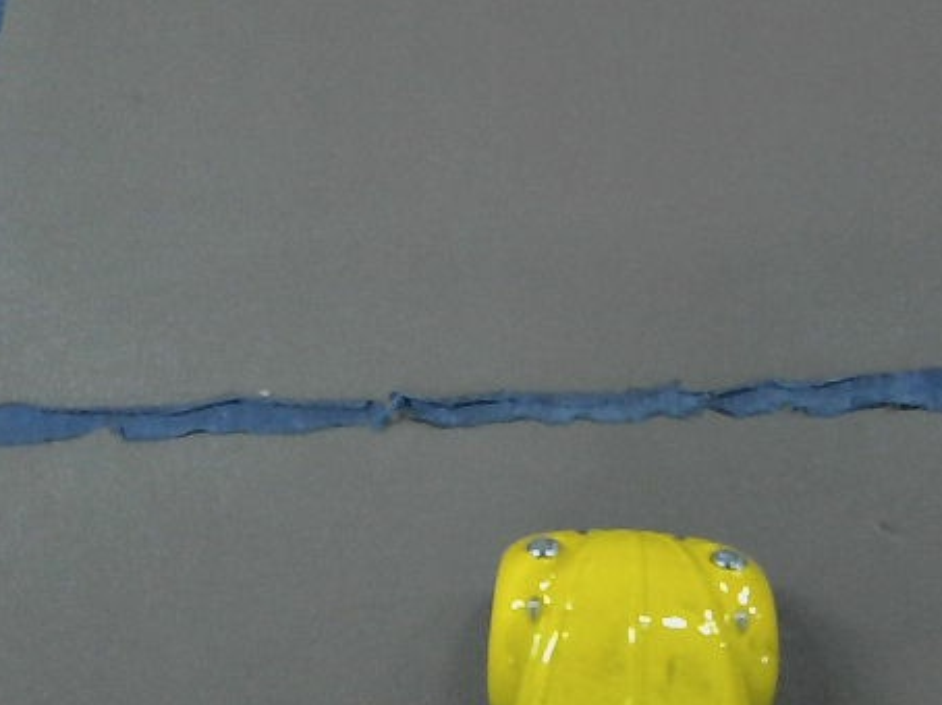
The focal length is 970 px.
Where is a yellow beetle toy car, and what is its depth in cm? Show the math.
Pixel: (633, 639)
Edges: (488, 678), (777, 678)
Span in pixels = 777 - 488 = 289 px
True span ≈ 4.4 cm
Distance = focal length · true span / span in pixels = 970 · 4.4 / 289 = 14.8 cm
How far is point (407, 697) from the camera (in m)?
0.18
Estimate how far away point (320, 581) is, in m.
0.19
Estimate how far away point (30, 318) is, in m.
0.21
